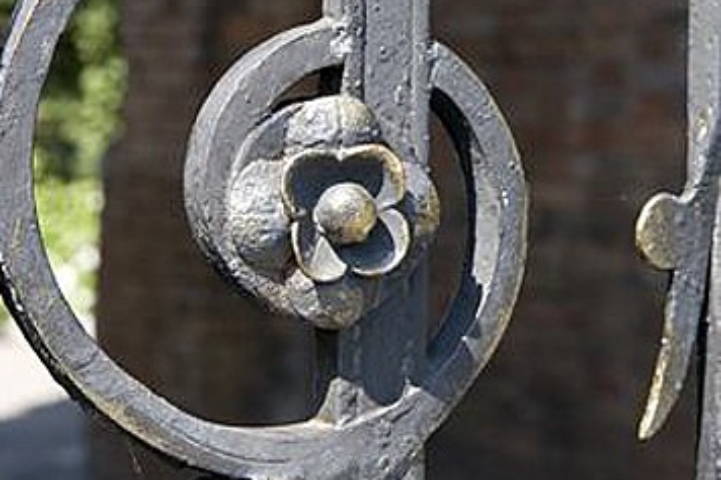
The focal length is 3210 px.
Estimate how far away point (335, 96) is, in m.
1.270
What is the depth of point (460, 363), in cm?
129.3
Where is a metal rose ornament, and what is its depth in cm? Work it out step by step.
Location: (327, 211)
Edges: (321, 98), (337, 329)
Size in the image = √((337 - 321)² + (329 - 98)²) = 232 px
Real size ≈ 8.9 cm
Distance from the camera = focal length × real size / size in the image = 3210 × 8.9 / 232 = 123.1 cm
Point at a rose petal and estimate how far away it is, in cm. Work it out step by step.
Location: (260, 217)
Edges: (254, 163), (266, 270)
Size in the image = √((266 - 254)² + (270 - 163)²) = 108 px
Real size ≈ 4.1 cm
Distance from the camera = focal length × real size / size in the image = 3210 × 4.1 / 108 = 121.9 cm
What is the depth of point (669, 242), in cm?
135.6
